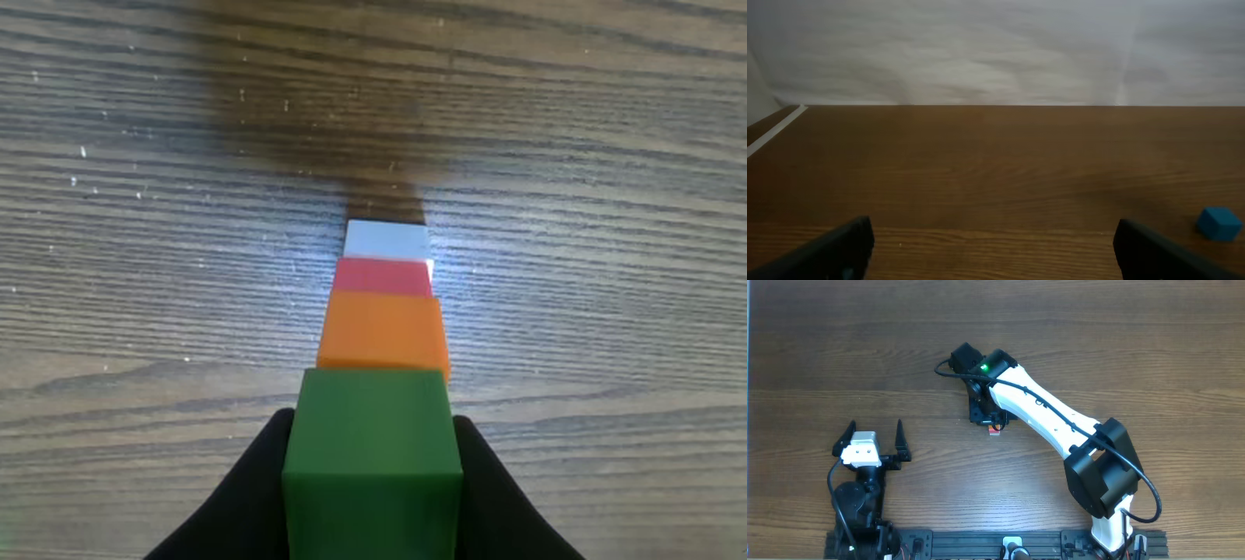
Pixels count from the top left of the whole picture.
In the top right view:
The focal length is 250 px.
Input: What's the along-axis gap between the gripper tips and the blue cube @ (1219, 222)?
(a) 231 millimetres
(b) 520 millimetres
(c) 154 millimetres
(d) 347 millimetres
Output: (c) 154 millimetres
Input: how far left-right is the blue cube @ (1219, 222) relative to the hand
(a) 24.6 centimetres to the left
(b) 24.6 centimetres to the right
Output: (b) 24.6 centimetres to the right
